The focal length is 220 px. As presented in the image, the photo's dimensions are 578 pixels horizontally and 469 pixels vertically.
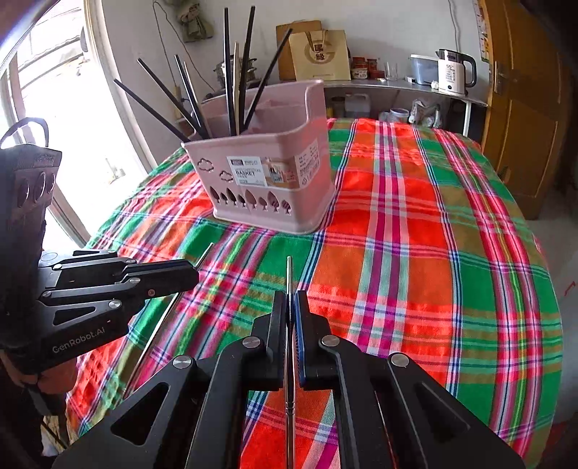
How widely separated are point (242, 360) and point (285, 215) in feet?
0.57

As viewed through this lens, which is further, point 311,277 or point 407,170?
point 407,170

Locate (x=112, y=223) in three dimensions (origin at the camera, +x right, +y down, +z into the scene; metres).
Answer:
(-0.358, -0.039, 0.351)

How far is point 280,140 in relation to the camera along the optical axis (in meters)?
0.16

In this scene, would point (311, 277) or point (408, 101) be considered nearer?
point (311, 277)

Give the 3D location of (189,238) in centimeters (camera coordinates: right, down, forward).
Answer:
(-12.2, -0.5, 26.0)

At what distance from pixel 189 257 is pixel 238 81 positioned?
0.637 ft

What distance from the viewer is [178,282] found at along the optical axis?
5.32 inches

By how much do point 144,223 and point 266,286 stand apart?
0.829 ft

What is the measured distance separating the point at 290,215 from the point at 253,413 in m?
0.18

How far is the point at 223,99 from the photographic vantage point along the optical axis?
240 millimetres

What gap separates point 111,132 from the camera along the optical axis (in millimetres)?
1031

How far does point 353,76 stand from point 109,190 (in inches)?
144.57

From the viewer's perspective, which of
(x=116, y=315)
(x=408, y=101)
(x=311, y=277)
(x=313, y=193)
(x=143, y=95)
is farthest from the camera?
(x=408, y=101)

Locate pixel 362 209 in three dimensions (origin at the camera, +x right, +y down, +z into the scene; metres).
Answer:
(0.084, -0.036, 0.237)

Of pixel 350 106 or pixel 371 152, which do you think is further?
pixel 350 106

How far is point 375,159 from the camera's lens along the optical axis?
312mm

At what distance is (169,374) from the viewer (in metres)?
0.06

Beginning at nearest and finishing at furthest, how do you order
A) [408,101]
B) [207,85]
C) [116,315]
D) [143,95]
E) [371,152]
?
[116,315], [371,152], [143,95], [408,101], [207,85]

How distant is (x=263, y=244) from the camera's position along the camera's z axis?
0.23 meters

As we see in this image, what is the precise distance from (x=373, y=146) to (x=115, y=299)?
404mm

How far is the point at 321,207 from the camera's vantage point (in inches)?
9.40

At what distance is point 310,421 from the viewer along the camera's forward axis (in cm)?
11.2
